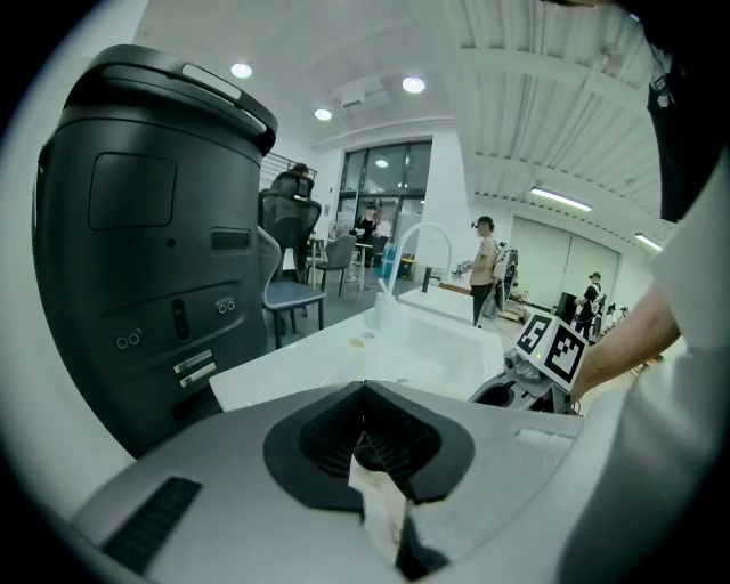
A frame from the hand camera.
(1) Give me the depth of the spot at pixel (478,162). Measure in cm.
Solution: 230.8 cm
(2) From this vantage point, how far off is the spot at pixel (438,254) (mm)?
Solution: 4358 mm
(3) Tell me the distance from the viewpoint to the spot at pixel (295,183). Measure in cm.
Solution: 98.7 cm
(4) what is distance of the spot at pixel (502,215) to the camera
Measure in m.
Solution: 3.428 m
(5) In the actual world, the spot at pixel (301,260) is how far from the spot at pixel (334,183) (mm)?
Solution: 6022 mm
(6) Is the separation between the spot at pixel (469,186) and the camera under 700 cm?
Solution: Yes
